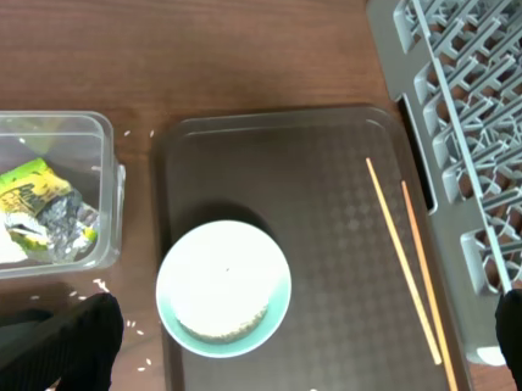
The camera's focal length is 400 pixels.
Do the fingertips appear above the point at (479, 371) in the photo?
yes

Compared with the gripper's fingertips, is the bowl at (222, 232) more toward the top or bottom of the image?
top

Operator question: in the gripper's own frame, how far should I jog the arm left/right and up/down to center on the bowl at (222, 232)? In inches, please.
left 3.3 / down 5.8

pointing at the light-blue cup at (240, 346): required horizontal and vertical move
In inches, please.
left 2.4 / down 8.8

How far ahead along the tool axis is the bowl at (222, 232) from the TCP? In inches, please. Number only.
9.6

